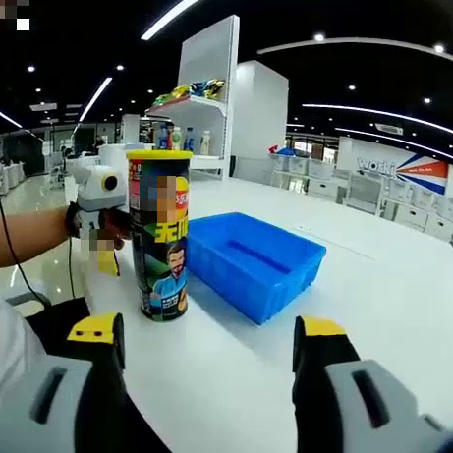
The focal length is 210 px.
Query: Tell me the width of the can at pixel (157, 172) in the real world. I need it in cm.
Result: 5.7
